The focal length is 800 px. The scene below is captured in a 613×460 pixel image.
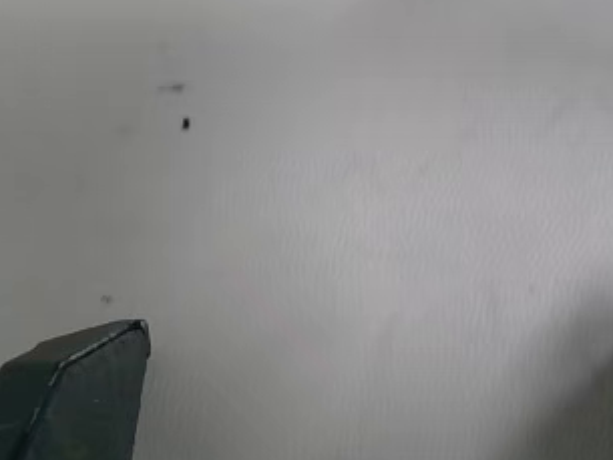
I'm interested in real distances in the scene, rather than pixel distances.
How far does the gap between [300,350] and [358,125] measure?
35 mm

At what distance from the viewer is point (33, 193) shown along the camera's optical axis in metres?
0.117

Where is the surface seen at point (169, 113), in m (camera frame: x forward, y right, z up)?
(0.121, -0.020, 0.018)

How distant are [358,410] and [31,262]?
50mm

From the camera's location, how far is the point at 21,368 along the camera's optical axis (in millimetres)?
78

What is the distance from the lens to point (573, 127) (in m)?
0.117

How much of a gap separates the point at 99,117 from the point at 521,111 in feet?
0.208

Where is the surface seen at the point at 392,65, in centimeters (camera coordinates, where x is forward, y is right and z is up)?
(12.2, 1.3, 2.5)

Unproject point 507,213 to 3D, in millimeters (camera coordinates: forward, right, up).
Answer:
(112, 29, 2)

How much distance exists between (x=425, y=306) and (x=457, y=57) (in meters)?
0.040

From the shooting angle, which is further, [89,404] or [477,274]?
[477,274]

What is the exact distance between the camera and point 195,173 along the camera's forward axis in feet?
0.383

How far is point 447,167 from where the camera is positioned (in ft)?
0.378

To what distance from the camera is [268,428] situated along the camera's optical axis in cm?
10.2

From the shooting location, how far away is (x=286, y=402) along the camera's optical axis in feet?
0.338

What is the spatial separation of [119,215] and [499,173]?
0.180 feet

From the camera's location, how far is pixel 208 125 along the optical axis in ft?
0.392

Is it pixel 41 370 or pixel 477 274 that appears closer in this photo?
pixel 41 370

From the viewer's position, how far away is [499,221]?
11.2cm
